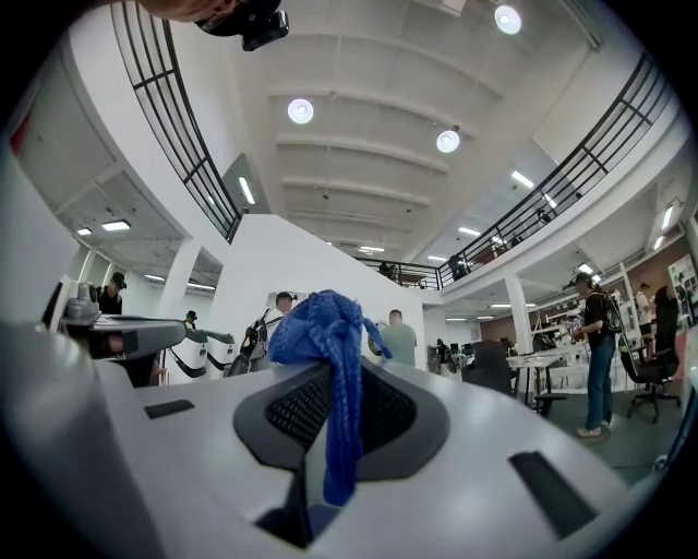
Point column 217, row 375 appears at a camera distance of 1.7 metres.
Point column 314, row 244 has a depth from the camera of 3.3 metres.
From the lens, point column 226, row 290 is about 2.6 metres away.
